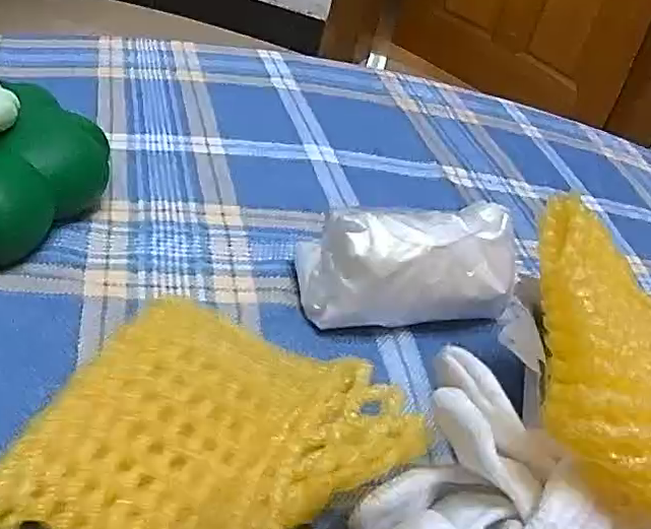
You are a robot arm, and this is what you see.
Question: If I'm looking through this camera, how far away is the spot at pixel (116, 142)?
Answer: Depth: 231 mm.

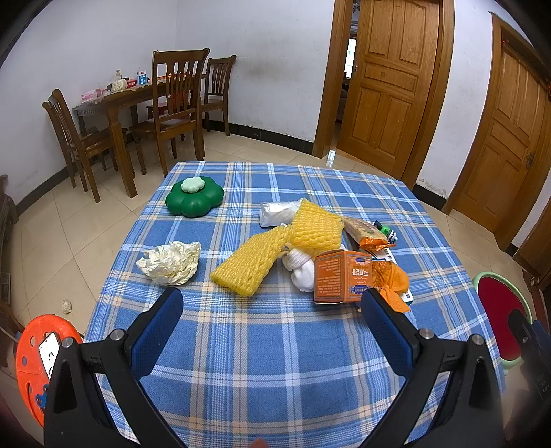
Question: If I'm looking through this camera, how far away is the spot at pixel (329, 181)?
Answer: Depth: 423 mm.

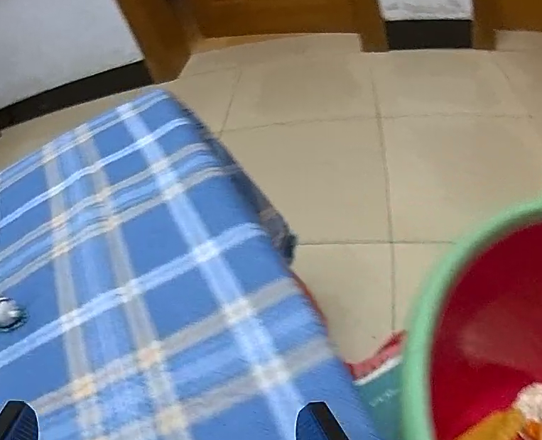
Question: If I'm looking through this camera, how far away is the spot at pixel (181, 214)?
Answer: Depth: 265 mm.

